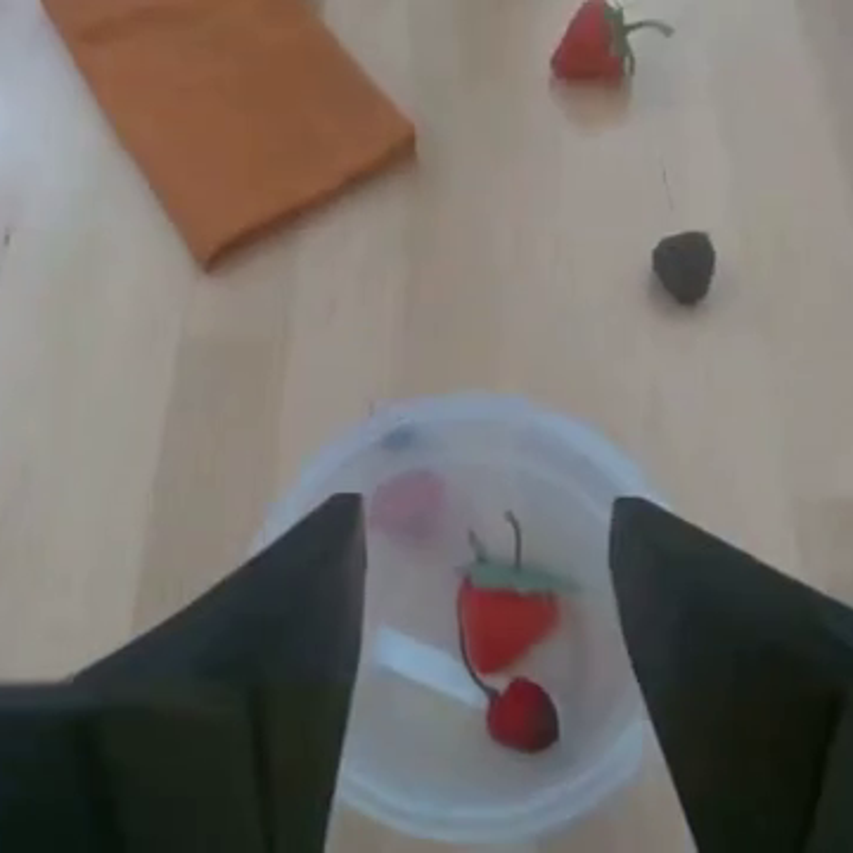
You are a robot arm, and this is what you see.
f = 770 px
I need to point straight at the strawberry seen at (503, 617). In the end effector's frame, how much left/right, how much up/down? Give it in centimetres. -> Right: 1.7 cm; down: 8.5 cm
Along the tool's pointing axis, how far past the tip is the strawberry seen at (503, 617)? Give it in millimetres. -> 108 mm
